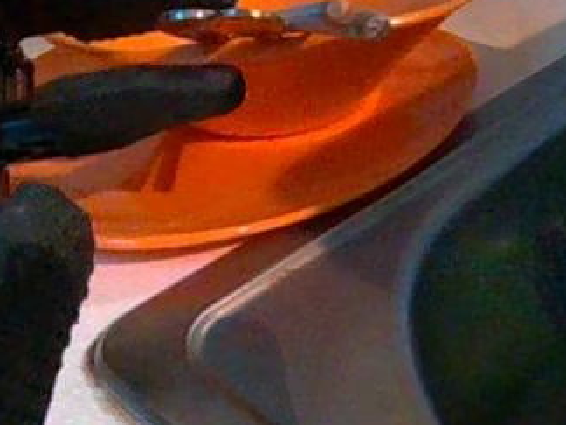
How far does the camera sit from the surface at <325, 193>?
approximately 0.245 m
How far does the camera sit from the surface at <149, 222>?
approximately 0.244 m
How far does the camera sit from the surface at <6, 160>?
approximately 0.209 m
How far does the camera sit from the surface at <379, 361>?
approximately 0.192 m
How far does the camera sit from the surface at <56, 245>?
approximately 0.088 m
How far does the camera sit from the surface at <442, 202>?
approximately 0.258 m
